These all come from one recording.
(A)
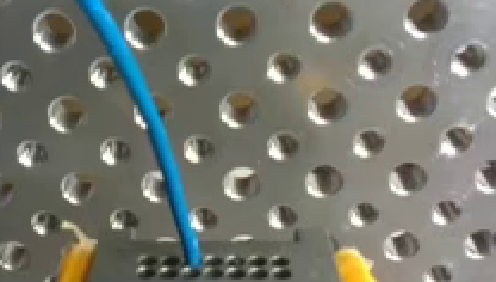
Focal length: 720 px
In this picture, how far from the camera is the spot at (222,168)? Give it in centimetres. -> about 17.3 centimeters
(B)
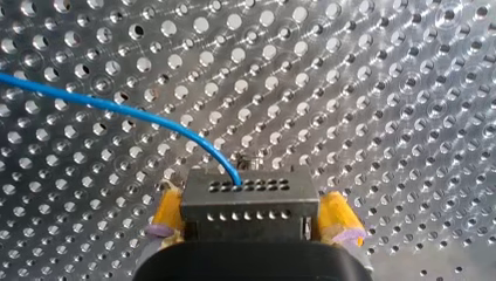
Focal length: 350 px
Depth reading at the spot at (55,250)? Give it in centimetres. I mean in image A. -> about 18.3 centimeters
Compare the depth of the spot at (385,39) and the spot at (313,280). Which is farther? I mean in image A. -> the spot at (385,39)
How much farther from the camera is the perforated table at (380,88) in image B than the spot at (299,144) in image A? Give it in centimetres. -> 6.3 centimeters
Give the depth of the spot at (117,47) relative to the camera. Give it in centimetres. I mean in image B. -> about 22.0 centimeters
